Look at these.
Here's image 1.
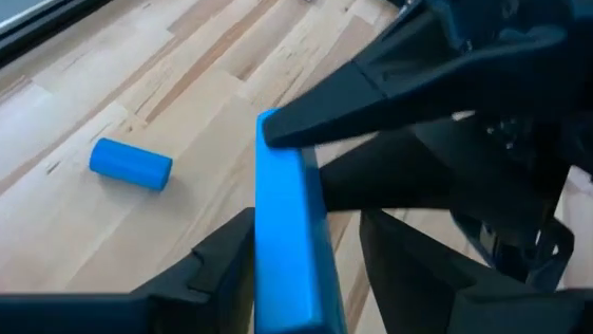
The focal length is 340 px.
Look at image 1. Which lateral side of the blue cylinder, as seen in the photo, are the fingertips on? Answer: right
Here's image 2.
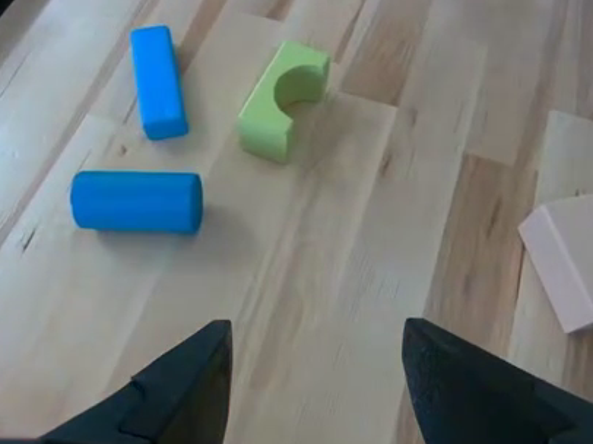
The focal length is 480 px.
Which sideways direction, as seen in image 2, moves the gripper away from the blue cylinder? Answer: right
